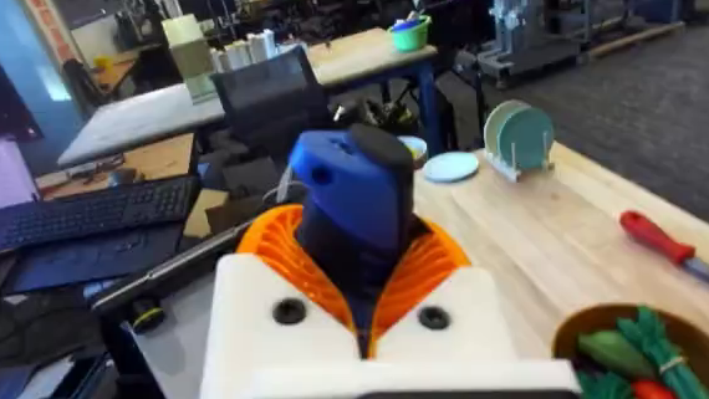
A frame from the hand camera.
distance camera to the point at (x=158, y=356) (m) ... 0.28
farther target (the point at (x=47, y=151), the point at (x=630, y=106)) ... point at (x=630, y=106)
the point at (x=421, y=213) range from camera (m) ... 0.84
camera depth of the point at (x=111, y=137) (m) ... 2.08
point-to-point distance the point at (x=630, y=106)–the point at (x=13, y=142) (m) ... 3.28
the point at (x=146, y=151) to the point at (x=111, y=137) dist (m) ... 0.32
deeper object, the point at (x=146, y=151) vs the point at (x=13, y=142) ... point at (x=146, y=151)
